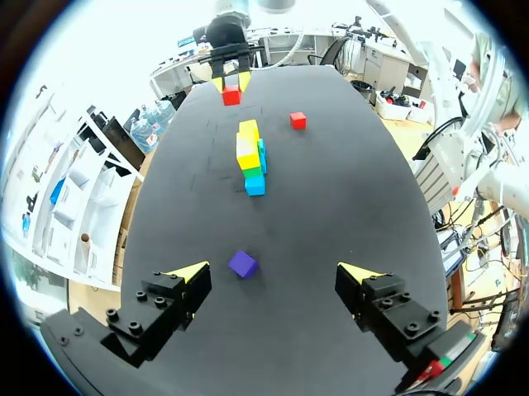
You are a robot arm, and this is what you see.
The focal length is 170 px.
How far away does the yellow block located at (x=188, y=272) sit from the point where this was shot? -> 0.085 m
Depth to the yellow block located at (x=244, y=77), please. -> 0.259 m
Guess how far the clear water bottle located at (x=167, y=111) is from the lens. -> 1.608 m
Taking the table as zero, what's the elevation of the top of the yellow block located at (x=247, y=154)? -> 0.088 m
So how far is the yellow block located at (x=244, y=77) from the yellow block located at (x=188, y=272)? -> 0.321 m
